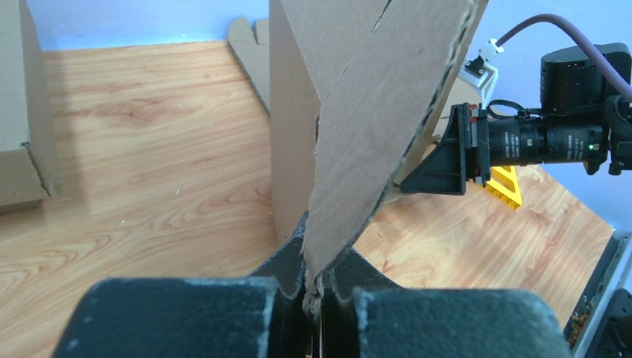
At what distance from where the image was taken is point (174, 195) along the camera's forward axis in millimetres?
371

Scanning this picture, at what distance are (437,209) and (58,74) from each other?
570 millimetres

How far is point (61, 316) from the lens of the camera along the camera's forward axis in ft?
0.877

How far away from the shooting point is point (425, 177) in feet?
1.258

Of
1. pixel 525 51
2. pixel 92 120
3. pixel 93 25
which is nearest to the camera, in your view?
pixel 92 120

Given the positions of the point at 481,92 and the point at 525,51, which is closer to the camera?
the point at 481,92

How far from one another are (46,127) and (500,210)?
61.5cm

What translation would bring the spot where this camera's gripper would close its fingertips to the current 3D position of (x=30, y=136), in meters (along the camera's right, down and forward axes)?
(-0.209, -0.050, 0.080)

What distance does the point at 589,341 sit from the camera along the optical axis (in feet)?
1.418

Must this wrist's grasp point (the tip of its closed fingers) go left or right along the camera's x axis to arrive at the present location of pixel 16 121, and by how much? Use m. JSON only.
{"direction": "left", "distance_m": 0.219}

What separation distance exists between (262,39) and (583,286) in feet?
2.282

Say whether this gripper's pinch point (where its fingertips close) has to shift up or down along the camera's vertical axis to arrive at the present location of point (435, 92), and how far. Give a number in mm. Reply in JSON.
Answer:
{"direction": "up", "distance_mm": 34}

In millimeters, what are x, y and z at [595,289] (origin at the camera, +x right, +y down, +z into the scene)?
(433, 171, 503)

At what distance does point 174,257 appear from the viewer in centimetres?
32.8

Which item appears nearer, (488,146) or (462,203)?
(488,146)

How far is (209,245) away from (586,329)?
518 mm

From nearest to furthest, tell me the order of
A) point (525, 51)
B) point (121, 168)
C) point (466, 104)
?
point (466, 104) < point (121, 168) < point (525, 51)

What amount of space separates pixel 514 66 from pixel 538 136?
47.1 cm

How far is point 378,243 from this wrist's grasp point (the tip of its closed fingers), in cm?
29.0

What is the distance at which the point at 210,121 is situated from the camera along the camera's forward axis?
46.1 cm

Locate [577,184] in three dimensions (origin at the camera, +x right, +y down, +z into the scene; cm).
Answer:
(55.2, 0.6, 68.7)

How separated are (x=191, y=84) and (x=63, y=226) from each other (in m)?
0.273

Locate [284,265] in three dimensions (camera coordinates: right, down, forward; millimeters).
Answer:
(-10, 23, 87)

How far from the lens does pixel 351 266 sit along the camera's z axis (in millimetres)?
87

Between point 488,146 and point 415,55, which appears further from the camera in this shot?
point 488,146

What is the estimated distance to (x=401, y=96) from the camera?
0.220 ft

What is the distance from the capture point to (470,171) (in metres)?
0.372
